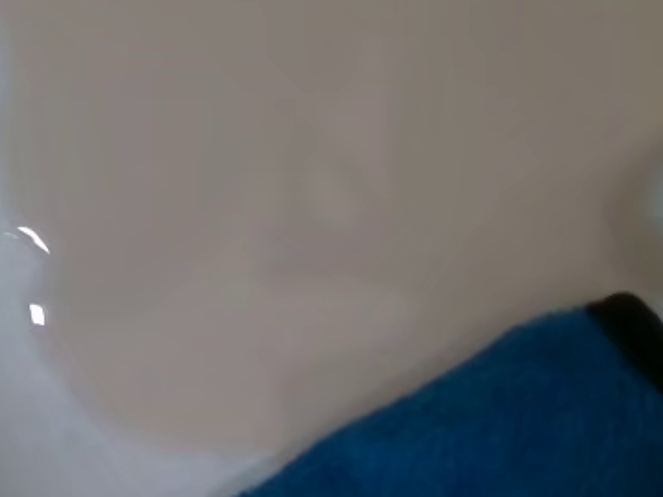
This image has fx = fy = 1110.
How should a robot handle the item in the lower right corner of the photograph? It appears soft and flexible, so it should be pinched gently at a fold or edge and lifted slowly.
What's the range from the camera to the point at (359, 93), in centimeters? A rough figure will do. Answer in JSON. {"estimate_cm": 20}
How far does the camera sit from the point at (241, 388), in centimeters? A rough figure will do. Answer in JSON. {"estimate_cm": 20}
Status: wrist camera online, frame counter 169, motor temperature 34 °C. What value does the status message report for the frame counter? 169
How far into the scene is the point at (26, 130), counting from the camera, in centimeters? A rough figure will do. Answer in JSON. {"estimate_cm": 20}
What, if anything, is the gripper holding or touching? Unclear; no gripper is visible.
From the viewpoint of this shot, is the point at (473, 19) under 9 centimeters away? Answer in JSON. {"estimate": false}
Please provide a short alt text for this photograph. A blue, fuzzy cloth with a black edge lies against a smooth, glossy, pale surface.
